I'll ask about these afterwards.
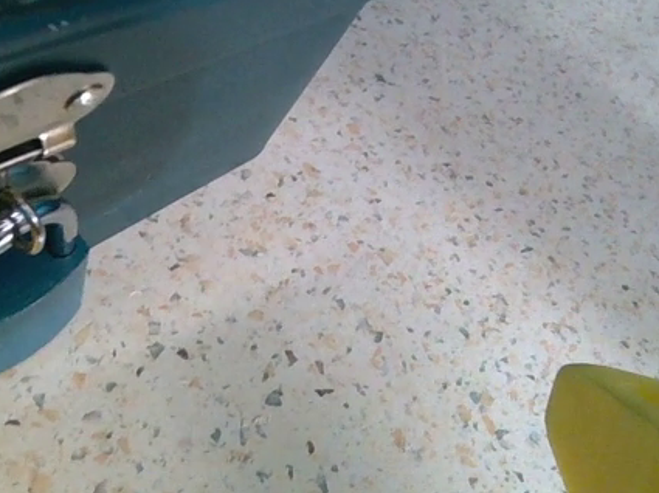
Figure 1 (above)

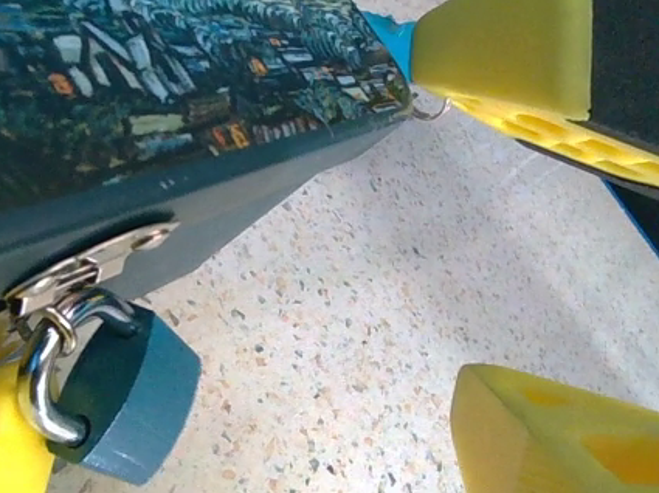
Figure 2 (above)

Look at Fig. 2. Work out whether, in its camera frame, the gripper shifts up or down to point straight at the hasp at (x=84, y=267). Up
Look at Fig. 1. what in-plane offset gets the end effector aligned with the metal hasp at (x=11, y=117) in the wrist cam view 26 millimetres left and 49 millimetres up
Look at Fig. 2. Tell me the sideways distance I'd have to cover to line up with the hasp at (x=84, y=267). 20 millimetres left
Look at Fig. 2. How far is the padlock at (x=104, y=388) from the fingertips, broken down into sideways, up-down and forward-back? 21 millimetres left, 6 millimetres up and 5 millimetres back
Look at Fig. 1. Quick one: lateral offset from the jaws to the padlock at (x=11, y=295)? 36 millimetres left
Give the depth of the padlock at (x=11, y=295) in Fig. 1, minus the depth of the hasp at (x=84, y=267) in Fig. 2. 20 millimetres
